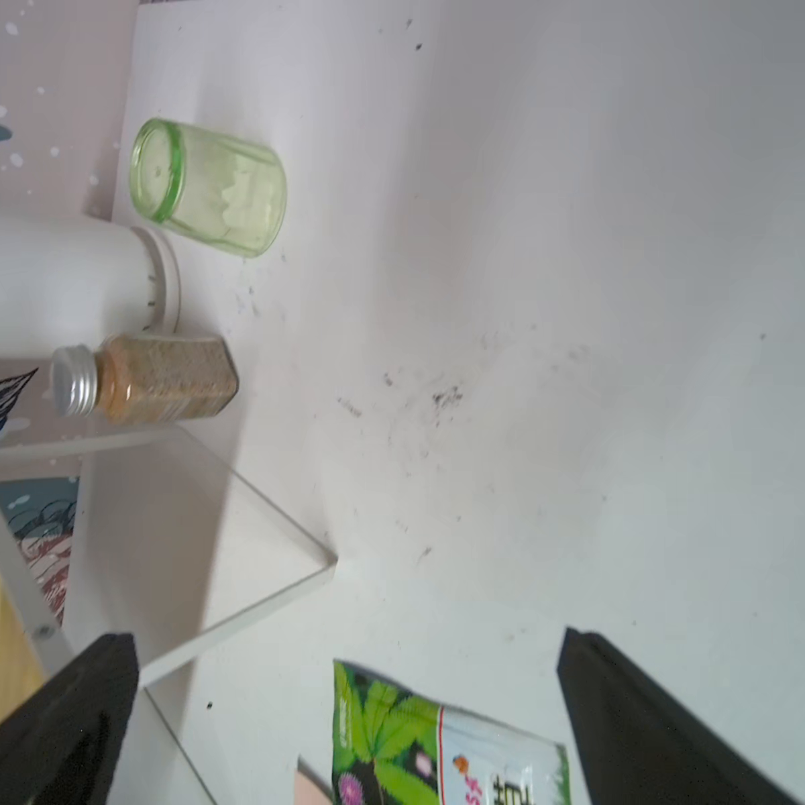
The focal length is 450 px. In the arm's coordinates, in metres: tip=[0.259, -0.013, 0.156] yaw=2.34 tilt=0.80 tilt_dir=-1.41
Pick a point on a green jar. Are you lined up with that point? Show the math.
Green jar: pixel (207, 186)
Going straight down, the gripper lands at: (556, 507)
Offset right in the image ≈ -0.186 m
Offset up in the image ≈ 0.162 m
Image right, in the arm's axes = (cos(yaw), sin(yaw)) = (cos(2.34), sin(2.34)) = (-0.696, 0.718)
Image up, in the arm's axes = (-sin(yaw), cos(yaw)) = (-0.718, -0.696)
Move = offset right · image right + offset up · image up = -0.186 · (-0.696, 0.718) + 0.162 · (-0.718, -0.696) = (0.013, -0.246) m
New position = tip + move = (0.259, -0.013) + (0.013, -0.246) = (0.272, -0.259) m
Length of the move = √(0.013² + (-0.246)²) = 0.246 m
Lined up (within 0.02 m)? 0.246 ≥ 0.02, so no
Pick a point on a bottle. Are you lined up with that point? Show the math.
Bottle: pixel (159, 379)
Going straight down, the gripper lands at: (556, 507)
Offset right in the image ≈ -0.234 m
Offset up in the image ≈ 0.052 m
Image right, in the arm's axes = (cos(yaw), sin(yaw)) = (cos(2.34), sin(2.34)) = (-0.696, 0.718)
Image up, in the arm's axes = (-sin(yaw), cos(yaw)) = (-0.718, -0.696)
Move = offset right · image right + offset up · image up = -0.234 · (-0.696, 0.718) + 0.052 · (-0.718, -0.696) = (0.126, -0.204) m
New position = tip + move = (0.259, -0.013) + (0.126, -0.204) = (0.385, -0.217) m
Length of the move = √(0.126² + (-0.204)²) = 0.240 m
Lined up (within 0.02 m)? 0.240 ≥ 0.02, so no
